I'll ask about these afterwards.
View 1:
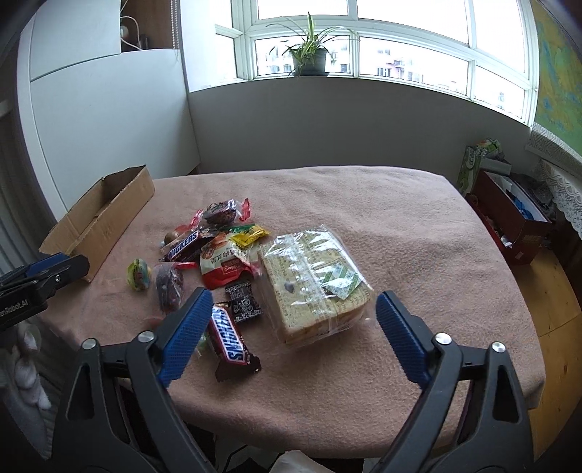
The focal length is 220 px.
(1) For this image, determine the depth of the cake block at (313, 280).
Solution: about 18.3 centimetres
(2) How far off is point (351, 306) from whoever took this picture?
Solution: about 16.7 centimetres
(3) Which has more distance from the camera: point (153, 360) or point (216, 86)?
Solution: point (216, 86)
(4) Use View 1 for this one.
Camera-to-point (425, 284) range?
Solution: about 20.7 centimetres
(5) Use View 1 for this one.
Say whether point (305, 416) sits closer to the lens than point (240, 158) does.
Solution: yes
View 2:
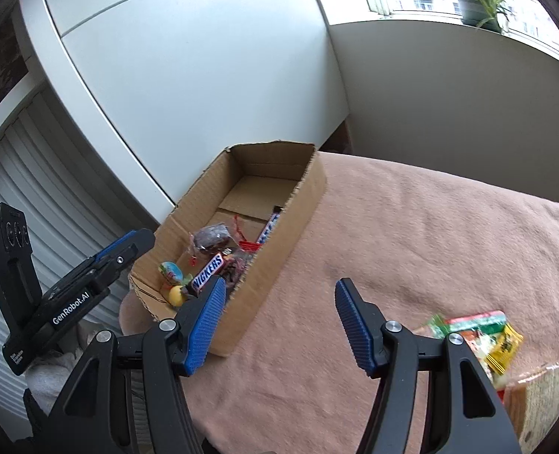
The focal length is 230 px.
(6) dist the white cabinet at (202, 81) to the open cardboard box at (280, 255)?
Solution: about 30.6 centimetres
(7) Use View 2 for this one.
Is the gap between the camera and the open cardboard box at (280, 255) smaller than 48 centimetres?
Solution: yes
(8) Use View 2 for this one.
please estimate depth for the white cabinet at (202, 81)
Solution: about 30.5 centimetres
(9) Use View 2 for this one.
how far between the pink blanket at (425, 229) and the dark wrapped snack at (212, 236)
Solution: about 25.1 centimetres
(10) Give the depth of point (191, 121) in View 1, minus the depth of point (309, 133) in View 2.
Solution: 21.2 centimetres
